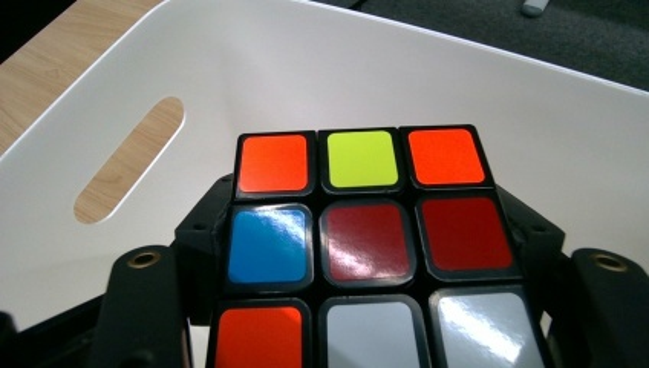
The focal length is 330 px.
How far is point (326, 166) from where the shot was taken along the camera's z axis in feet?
0.277

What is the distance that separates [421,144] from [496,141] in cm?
9.4

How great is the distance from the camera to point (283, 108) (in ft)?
0.735

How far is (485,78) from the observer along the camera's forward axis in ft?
0.448

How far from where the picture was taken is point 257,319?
2.55 inches

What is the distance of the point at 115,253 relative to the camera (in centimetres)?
19.2

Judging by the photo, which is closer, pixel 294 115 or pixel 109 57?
pixel 109 57

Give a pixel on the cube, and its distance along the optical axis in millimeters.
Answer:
(368, 246), 73 millimeters

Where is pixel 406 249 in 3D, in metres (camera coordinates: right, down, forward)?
(0.018, 0.014, 0.072)

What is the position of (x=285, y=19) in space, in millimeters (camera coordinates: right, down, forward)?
(-18, -81, 162)

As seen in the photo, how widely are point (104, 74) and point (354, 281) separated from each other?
6.04 inches

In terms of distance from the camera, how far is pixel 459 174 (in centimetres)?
8.2

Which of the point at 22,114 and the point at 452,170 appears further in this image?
the point at 22,114

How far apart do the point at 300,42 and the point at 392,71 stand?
50 mm

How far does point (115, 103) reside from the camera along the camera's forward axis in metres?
0.162

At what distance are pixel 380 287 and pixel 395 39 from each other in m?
0.113

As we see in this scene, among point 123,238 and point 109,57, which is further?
point 123,238

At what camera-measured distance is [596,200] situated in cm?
15.2
